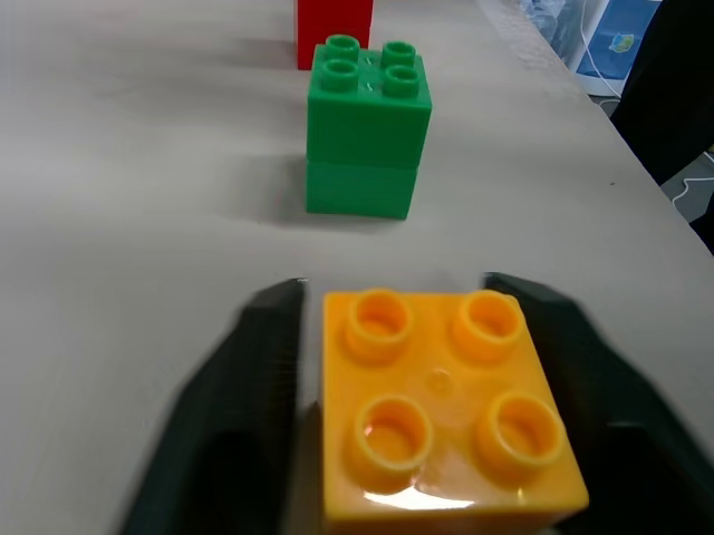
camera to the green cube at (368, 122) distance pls About 11.0 cm.
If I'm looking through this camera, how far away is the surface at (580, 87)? About 21.6 cm.
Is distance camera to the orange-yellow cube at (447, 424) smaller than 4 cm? No.
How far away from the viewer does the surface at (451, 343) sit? About 7.3 cm.
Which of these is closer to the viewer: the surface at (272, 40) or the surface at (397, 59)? The surface at (397, 59).
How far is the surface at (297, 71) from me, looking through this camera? About 19.7 cm.
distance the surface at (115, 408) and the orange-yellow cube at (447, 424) About 6.6 cm.
